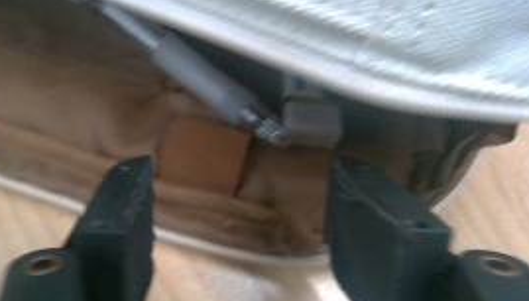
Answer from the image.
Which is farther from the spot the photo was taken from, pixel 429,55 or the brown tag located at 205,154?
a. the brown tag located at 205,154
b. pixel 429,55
a
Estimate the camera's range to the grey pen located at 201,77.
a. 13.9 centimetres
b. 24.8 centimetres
a
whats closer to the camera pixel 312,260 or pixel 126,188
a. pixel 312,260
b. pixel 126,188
b
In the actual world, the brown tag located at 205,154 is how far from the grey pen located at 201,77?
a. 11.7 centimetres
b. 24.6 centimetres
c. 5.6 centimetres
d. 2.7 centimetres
d
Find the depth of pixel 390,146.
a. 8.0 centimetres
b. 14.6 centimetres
b
